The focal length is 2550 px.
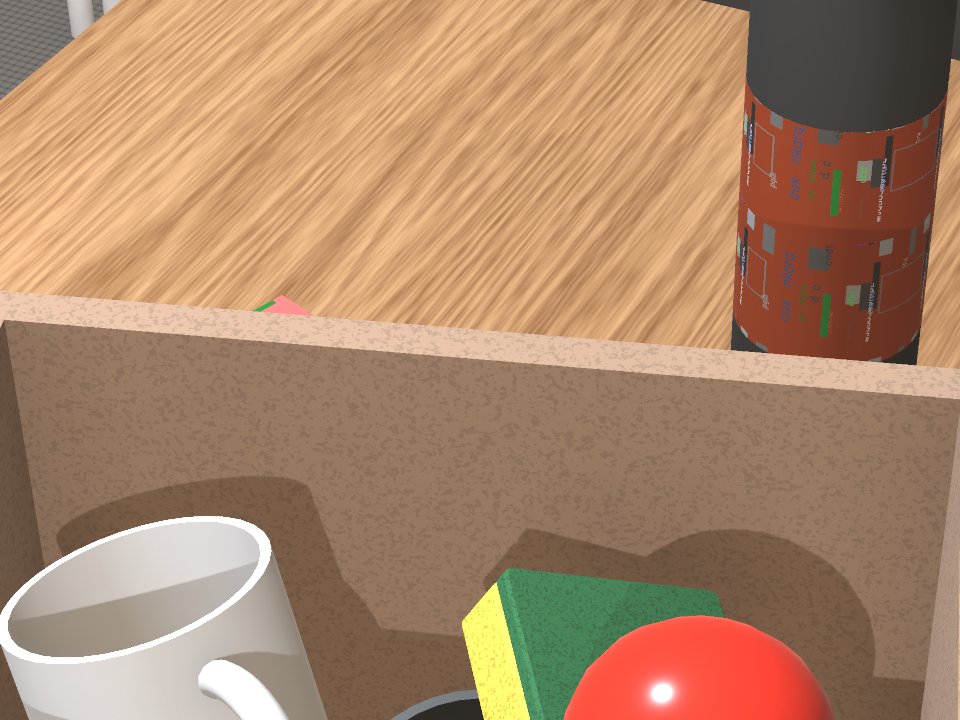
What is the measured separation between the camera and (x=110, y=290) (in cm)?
112.1

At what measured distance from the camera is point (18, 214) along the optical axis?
1.169 meters

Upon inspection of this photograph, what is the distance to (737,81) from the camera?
1249 mm

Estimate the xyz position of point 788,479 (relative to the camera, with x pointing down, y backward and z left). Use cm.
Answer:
(3.4, -72.8, -8.8)

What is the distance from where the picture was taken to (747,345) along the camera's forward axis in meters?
1.023

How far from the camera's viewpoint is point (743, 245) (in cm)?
100.2

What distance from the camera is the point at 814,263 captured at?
3.202ft

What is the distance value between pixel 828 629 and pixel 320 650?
0.159 metres

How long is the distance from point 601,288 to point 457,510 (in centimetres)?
37.4

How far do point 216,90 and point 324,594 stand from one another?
0.515 meters

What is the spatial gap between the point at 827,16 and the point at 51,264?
0.394 meters

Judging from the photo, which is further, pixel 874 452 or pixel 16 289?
pixel 16 289

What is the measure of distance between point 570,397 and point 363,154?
50.0 centimetres

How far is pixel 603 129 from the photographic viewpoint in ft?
3.993

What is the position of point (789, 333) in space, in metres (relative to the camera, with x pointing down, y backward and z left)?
(-0.010, -1.001, -0.121)

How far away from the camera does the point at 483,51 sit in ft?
4.184

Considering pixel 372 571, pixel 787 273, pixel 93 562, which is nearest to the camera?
pixel 93 562

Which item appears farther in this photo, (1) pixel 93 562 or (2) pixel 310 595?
(2) pixel 310 595

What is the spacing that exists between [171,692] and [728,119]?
2.098ft

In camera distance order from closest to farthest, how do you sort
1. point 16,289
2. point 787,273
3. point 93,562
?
point 93,562 < point 787,273 < point 16,289

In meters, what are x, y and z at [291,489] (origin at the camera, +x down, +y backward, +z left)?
(0.039, -0.760, 0.056)

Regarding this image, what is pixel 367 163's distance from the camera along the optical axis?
119.7 centimetres

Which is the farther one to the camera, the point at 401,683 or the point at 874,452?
the point at 401,683
